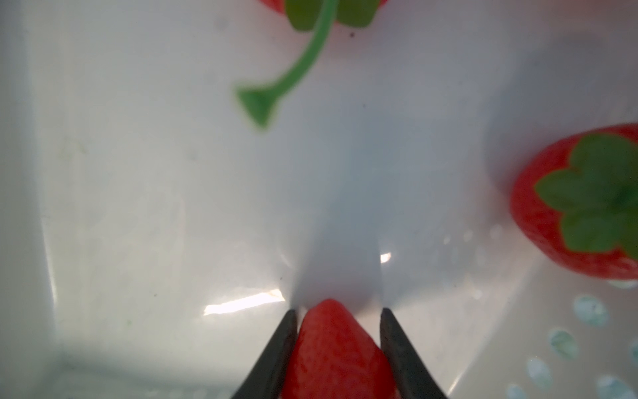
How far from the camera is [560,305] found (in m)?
0.087

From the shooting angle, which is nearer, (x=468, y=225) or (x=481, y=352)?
(x=468, y=225)

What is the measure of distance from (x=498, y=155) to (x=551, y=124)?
0.75 inches

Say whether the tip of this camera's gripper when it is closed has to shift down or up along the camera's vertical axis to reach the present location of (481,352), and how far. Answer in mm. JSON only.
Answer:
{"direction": "down", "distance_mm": 20}

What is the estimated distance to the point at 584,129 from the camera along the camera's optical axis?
76 mm

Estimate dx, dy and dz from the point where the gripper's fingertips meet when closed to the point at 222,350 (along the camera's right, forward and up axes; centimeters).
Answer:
(-4.9, 0.3, -1.3)

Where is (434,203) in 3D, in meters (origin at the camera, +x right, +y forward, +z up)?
(0.038, 0.082, -0.003)

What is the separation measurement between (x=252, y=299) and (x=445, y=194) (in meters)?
0.084

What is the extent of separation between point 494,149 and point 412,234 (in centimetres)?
3.9

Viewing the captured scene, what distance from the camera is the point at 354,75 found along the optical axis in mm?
67

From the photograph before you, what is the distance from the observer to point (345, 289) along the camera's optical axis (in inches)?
3.60

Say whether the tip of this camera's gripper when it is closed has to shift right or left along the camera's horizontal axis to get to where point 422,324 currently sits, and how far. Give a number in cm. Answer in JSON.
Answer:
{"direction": "right", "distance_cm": 4.0}

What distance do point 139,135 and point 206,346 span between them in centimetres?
8.4

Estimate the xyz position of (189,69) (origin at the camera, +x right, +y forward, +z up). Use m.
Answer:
(-0.041, 0.064, 0.034)

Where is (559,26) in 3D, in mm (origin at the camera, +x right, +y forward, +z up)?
(67, 66, 47)

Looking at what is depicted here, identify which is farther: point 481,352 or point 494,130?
point 481,352

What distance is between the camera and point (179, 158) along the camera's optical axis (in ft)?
0.235

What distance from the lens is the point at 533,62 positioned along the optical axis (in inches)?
2.70

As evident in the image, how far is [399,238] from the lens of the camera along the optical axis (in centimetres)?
8.5

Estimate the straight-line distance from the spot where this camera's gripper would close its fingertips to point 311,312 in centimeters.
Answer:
1.3

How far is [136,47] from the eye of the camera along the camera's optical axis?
0.202ft

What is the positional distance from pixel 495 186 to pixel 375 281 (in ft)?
0.182

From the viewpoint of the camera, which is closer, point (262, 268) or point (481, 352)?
point (262, 268)

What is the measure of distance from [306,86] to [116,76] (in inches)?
2.14

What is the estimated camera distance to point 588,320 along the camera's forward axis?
7.8 cm
